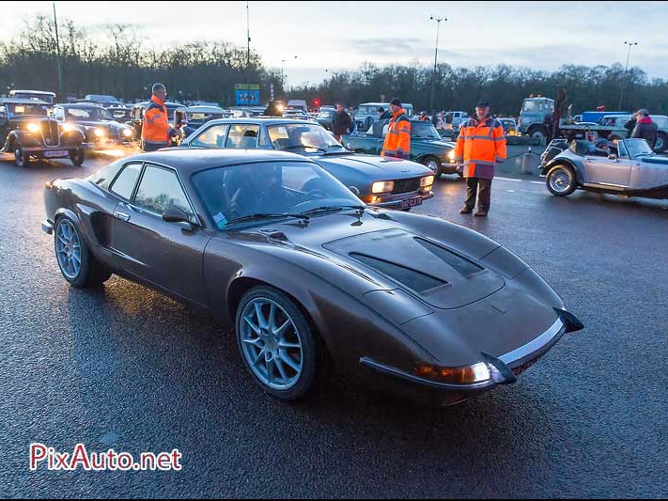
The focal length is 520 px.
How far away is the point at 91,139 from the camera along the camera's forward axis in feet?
58.5

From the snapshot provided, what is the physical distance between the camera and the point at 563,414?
275 centimetres

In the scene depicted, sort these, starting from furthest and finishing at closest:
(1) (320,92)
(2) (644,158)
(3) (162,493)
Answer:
(1) (320,92) → (2) (644,158) → (3) (162,493)

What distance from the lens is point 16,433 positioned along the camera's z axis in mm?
2577

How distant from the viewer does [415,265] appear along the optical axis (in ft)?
9.89

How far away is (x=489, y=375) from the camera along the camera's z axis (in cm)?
232

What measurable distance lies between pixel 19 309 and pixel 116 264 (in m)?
0.87

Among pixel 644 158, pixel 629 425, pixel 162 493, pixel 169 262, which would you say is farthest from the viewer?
pixel 644 158

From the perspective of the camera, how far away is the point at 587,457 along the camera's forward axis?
2389 mm

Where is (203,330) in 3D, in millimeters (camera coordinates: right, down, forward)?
(-952, 584, 3810)

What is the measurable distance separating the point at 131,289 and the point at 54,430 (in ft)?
7.04

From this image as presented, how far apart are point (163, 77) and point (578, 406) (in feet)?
231

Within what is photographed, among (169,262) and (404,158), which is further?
(404,158)

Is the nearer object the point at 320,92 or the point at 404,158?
the point at 404,158

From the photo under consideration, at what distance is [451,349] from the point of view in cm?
235

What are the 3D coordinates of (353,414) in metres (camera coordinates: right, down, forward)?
(0.11, 0.87, 2.76)

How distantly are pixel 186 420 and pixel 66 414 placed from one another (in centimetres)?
64

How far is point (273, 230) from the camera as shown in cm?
331

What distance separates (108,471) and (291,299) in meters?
1.15

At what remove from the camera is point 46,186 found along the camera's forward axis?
5.11 metres

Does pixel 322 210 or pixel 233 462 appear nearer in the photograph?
pixel 233 462

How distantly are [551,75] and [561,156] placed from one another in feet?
192

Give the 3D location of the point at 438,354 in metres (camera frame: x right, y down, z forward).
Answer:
(0.47, 0.47, 2.31)
